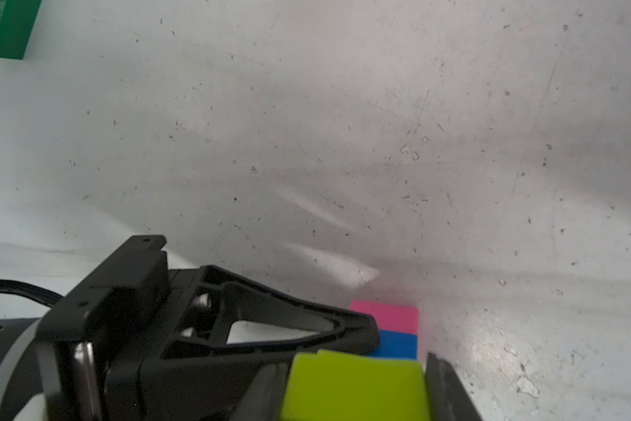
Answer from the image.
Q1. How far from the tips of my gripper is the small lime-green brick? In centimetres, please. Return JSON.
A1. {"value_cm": 2.2}

